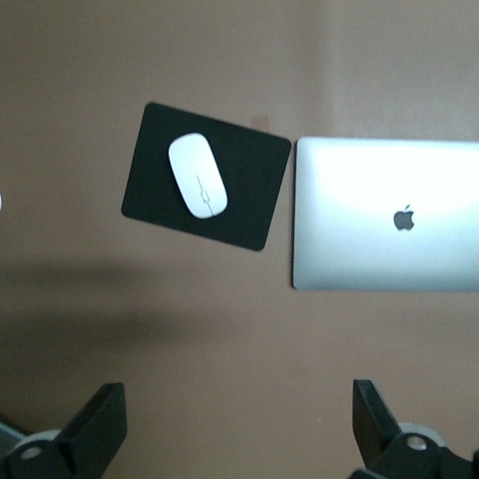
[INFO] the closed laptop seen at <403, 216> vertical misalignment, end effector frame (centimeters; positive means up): 6.8
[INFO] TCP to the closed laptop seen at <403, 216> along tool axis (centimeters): 38.1
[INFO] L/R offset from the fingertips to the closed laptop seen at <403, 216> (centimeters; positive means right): 20.2
